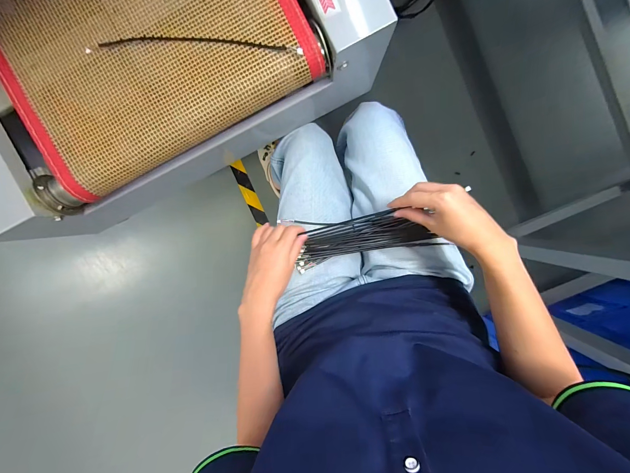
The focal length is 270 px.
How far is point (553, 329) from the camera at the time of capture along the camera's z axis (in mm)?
306

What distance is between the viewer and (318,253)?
1.432 ft

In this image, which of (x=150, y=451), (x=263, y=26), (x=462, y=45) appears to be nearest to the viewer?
(x=263, y=26)

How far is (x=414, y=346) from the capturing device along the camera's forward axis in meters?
0.310

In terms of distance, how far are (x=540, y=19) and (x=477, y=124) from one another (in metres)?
0.396

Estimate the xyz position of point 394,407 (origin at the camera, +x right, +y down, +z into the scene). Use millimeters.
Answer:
(76, 162, 255)

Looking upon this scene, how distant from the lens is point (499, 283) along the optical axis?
12.13 inches

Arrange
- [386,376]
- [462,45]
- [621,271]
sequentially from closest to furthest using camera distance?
[386,376] → [621,271] → [462,45]

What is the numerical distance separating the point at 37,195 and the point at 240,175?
0.611 m

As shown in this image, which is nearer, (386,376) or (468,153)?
(386,376)

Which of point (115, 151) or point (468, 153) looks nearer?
point (115, 151)

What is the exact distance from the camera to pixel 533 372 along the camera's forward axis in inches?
11.73

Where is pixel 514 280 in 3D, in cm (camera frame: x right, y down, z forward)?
(22.5, 5.0, 30.4)

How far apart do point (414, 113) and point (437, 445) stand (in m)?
0.980

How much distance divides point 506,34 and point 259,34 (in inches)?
43.81

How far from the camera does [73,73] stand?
35.2 centimetres

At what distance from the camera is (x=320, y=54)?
35.6 cm

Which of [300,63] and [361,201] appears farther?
[361,201]

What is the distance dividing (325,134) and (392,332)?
1.238 ft

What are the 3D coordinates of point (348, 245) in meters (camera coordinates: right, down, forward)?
(0.055, 0.014, 0.439)

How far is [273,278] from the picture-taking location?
351mm

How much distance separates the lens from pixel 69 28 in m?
0.351

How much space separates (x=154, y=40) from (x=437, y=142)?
0.869 m
